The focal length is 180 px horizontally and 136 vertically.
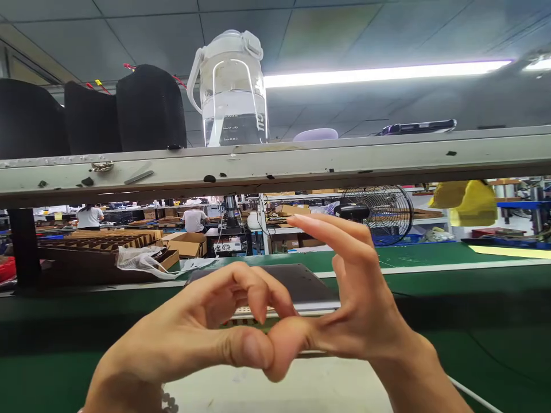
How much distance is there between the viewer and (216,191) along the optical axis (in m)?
0.551

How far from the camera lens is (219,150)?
205 mm

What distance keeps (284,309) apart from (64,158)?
305 millimetres

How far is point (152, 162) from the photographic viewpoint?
188 millimetres

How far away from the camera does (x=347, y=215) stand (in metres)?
1.445

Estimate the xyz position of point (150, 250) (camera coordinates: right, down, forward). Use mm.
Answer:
(-564, 267, 710)

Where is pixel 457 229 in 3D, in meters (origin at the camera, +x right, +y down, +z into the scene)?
(2.698, 0.464, 3.457)

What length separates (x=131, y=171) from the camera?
180 millimetres

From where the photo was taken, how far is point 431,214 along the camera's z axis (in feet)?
10.339

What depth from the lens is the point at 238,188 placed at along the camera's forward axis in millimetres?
562

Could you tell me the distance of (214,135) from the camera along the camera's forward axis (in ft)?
0.866

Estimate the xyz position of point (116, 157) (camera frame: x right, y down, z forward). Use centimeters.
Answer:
(-18.8, -7.8, 17.6)

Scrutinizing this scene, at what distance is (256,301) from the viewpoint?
10.4 centimetres
